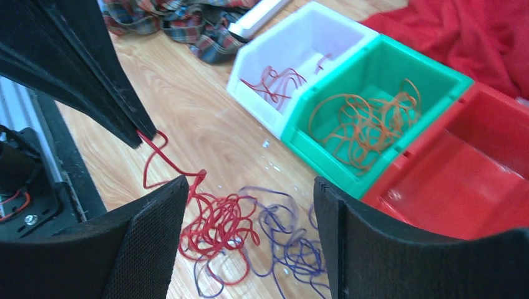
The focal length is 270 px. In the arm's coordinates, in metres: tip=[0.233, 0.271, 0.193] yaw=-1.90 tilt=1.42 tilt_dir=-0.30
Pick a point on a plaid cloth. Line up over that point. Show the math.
Plaid cloth: pixel (193, 21)
Where the gripper would land: (279, 249)
Offset right in the picture ≈ -0.145 m
Offset up in the picture ≈ 0.395 m
Picture right, in the arm's axes = (cos(yaw), sin(yaw)) = (cos(-1.90), sin(-1.90)) = (-0.323, -0.946)
Picture up, in the arm's axes = (-sin(yaw), cos(yaw)) = (0.946, -0.323)
Move = offset right · picture right + offset up · picture up = -0.145 · (-0.323, -0.946) + 0.395 · (0.946, -0.323) = (0.421, 0.010) m
New position = tip + move = (0.233, 0.271) + (0.421, 0.010) = (0.654, 0.281) m
Distance to move = √(0.421² + 0.010²) = 0.421 m
Lined up before the move (within 0.02 m)? 0.421 ≥ 0.02, so no
